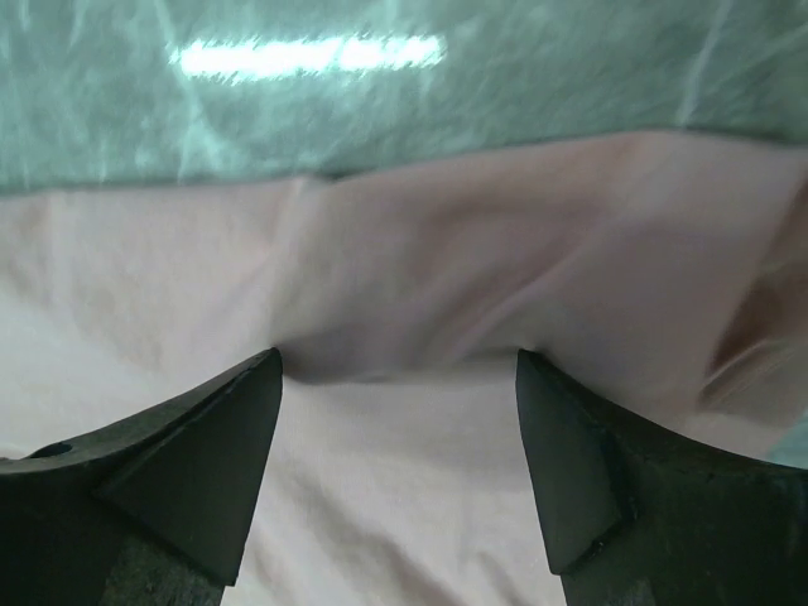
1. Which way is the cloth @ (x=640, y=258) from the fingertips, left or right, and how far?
right by 6.5 cm
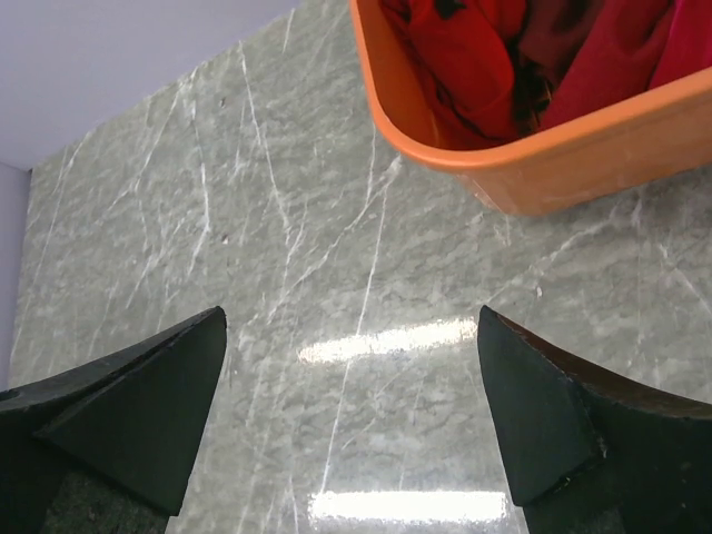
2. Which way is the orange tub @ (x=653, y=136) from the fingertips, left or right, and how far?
right by 15.2 cm
